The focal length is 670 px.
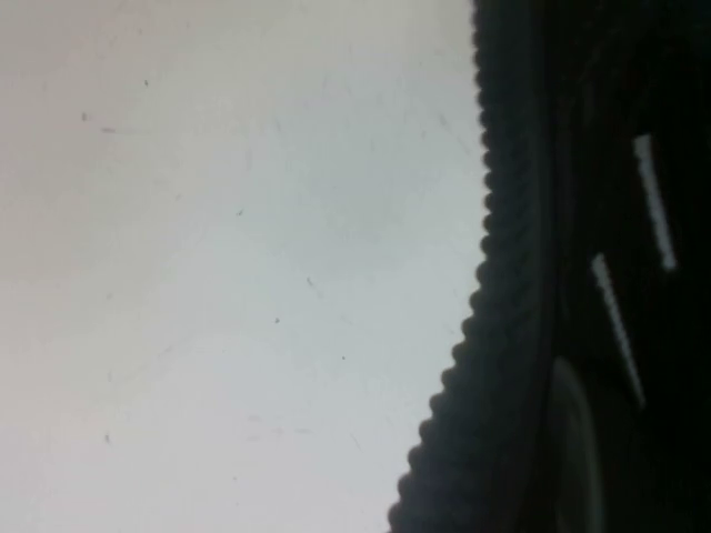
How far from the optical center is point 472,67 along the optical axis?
1.174 feet

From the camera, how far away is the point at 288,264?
0.326 meters

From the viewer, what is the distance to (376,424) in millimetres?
339

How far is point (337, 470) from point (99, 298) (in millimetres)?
141

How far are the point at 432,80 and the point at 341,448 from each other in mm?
195

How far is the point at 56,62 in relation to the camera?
0.978 feet

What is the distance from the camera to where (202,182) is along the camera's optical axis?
1.033ft

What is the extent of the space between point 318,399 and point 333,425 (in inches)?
0.62

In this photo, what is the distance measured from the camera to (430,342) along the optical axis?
349 millimetres

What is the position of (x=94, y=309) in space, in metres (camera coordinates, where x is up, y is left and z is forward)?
(-0.016, 0.112, 0.301)

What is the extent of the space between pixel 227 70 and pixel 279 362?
0.466 feet

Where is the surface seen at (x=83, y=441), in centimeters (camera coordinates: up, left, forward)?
(-7.4, 11.6, 29.9)

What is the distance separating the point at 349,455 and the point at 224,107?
7.13 inches

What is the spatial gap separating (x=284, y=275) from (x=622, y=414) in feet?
0.794

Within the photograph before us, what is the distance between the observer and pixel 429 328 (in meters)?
0.349

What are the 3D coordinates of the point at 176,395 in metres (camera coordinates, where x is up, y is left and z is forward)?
(-0.056, 0.078, 0.309)

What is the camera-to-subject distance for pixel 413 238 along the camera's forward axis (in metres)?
0.348

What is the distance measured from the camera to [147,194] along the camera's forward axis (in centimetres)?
30.8
